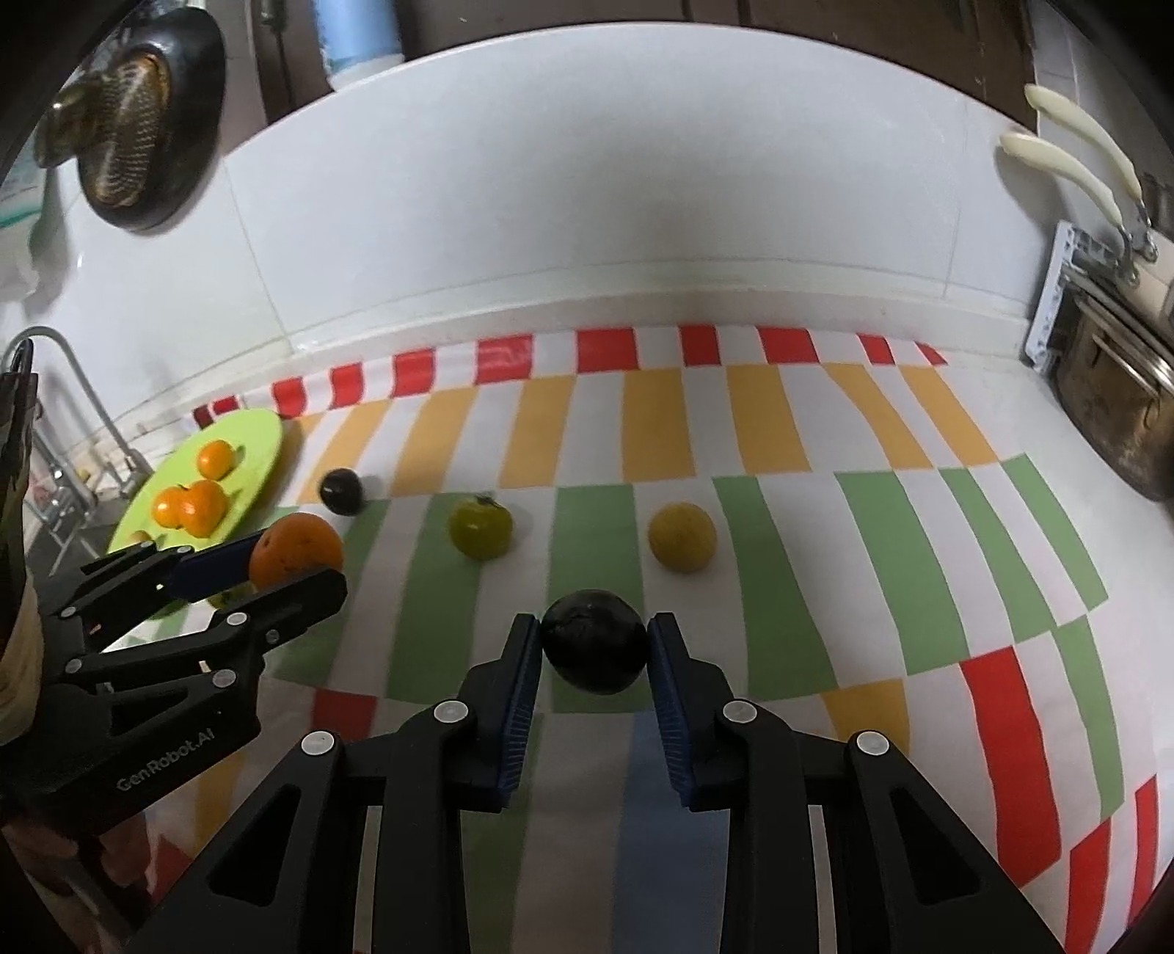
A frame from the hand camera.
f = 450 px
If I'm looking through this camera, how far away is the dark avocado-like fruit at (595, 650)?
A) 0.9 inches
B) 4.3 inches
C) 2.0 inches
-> B)
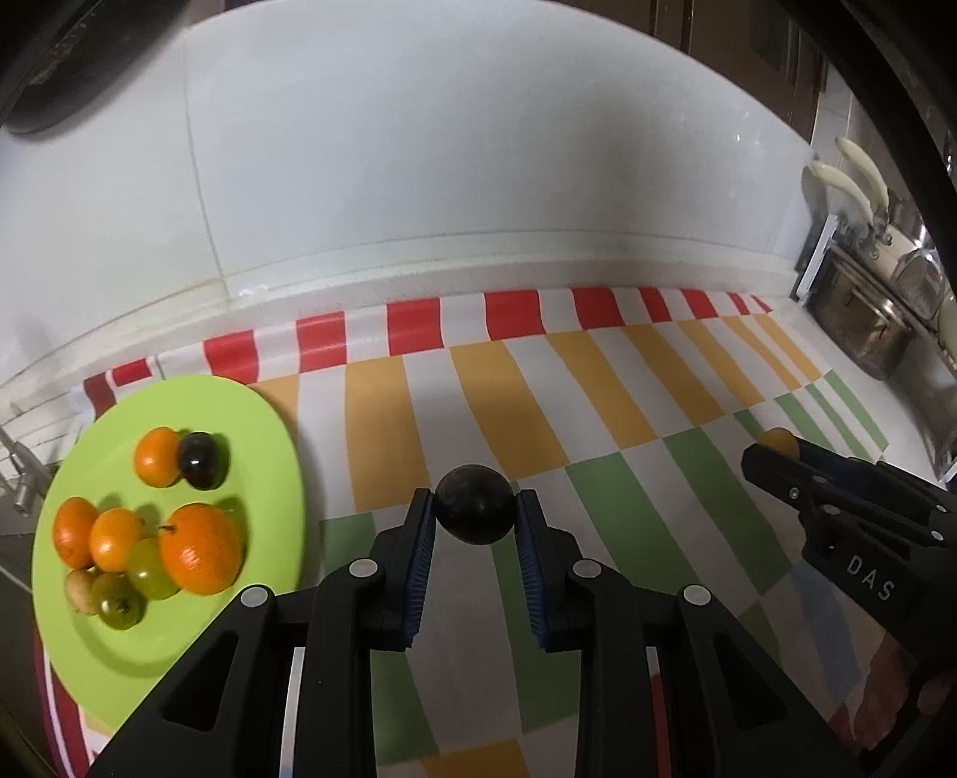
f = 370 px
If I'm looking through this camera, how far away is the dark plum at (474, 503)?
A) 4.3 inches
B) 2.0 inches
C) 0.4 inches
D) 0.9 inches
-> A)
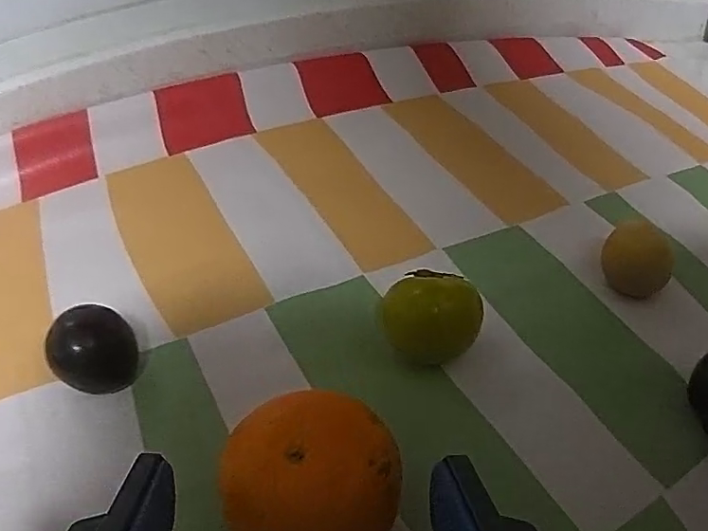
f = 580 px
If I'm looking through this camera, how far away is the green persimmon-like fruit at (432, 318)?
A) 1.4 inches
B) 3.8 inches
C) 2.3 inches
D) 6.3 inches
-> D)
